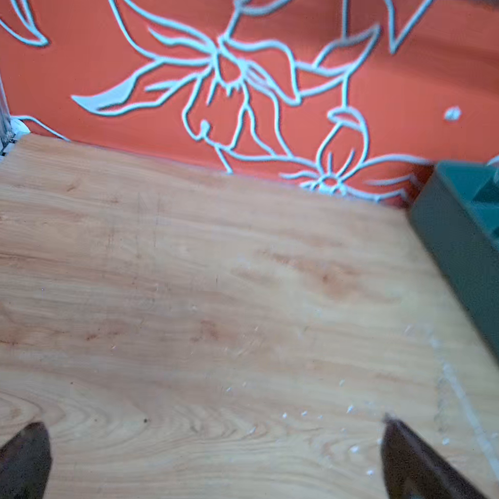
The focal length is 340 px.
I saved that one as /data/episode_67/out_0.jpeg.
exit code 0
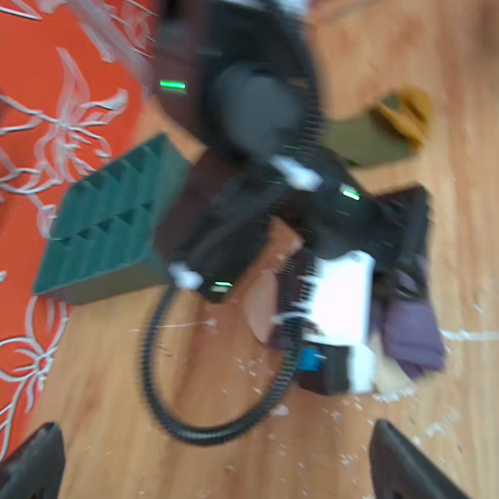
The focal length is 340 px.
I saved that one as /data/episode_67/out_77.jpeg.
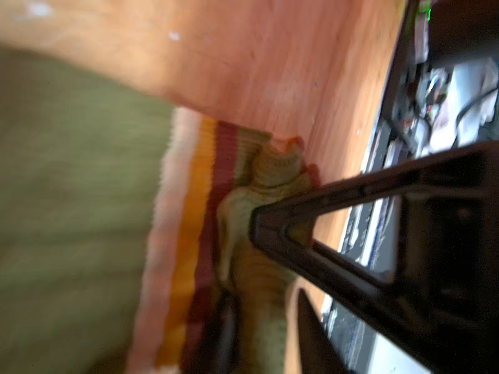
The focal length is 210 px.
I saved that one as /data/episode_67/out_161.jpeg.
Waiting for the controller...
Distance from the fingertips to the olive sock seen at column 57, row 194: 82 mm.
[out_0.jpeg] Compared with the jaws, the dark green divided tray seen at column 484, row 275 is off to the right.
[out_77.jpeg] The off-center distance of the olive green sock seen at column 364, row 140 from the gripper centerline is 191 mm right.
